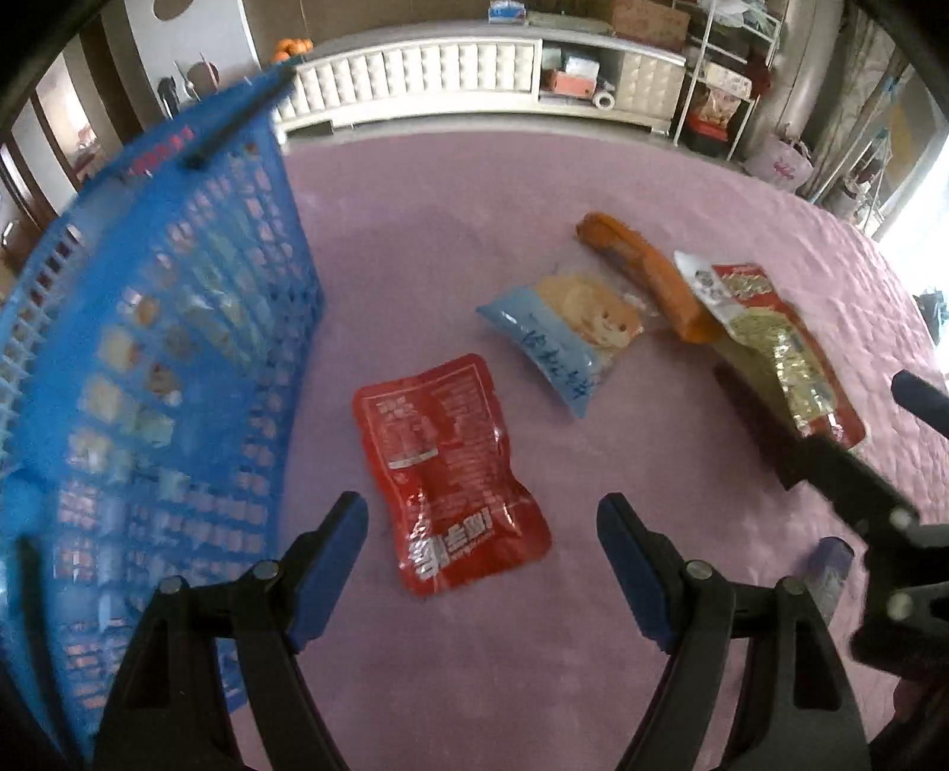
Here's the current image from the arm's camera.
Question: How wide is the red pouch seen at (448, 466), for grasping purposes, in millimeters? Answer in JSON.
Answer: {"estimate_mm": 51}

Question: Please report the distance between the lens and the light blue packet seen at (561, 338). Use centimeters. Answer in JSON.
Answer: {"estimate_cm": 14.4}

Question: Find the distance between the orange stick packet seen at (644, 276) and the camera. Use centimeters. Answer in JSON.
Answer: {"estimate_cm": 16.7}

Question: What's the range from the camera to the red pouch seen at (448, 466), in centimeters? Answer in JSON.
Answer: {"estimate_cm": 13.6}

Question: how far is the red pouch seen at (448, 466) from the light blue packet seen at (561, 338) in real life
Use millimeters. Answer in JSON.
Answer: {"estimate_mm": 68}

